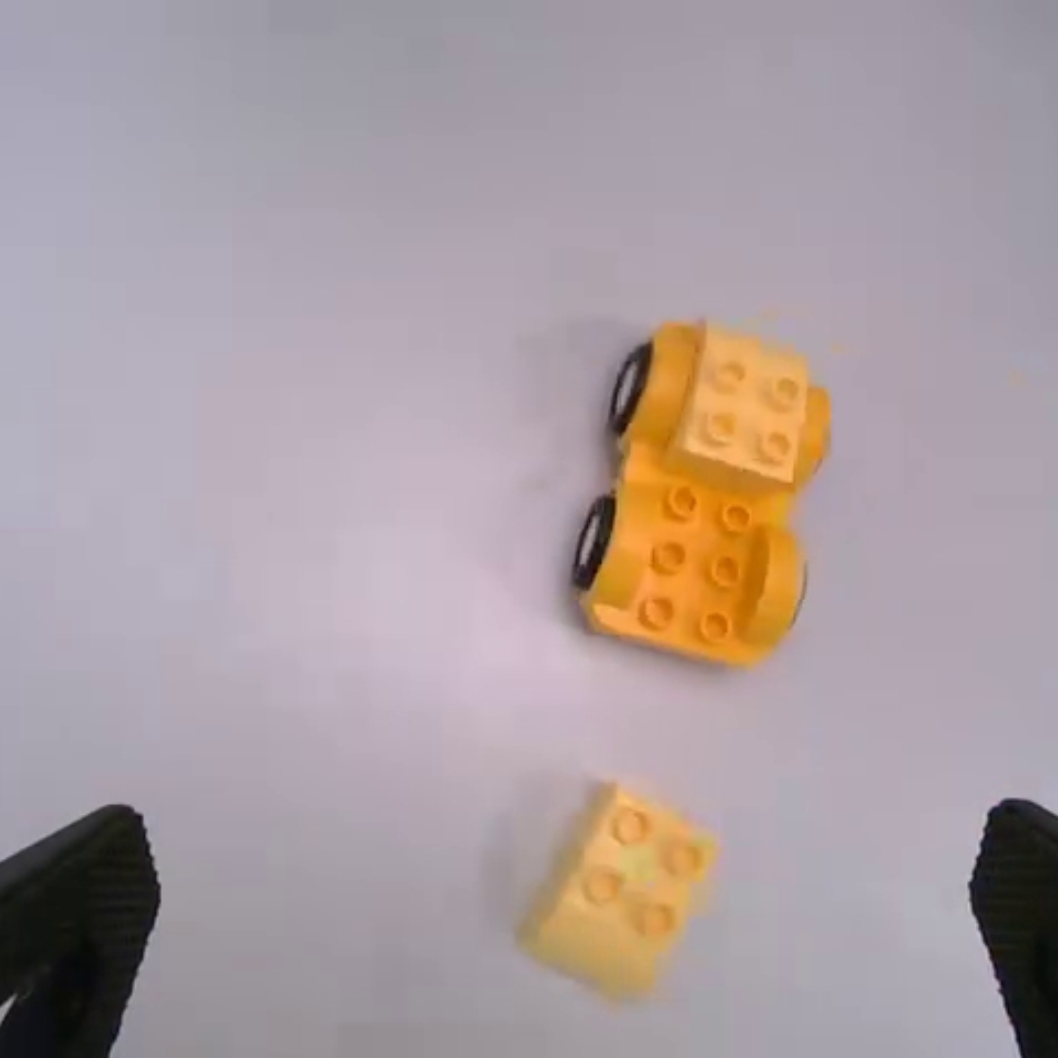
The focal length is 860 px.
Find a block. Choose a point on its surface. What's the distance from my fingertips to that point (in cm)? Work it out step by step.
Where the fingertips would meet: at (572, 849), depth ≈ 9.5 cm
Block: at (605, 924), depth ≈ 21.8 cm
Ahead = object depth − fingertip depth = 21.8 − 9.5 = 12.3 cm
Right of the fingertips ≈ 0.9 cm
Down from the fingertips ≈ 6.4 cm
Total distance = √(ahead² + right² + down²) = √(12.3² + 0.9² + 6.4²) = 13.9 cm
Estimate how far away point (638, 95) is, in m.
0.28
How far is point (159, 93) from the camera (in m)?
0.24
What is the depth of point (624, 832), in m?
0.22
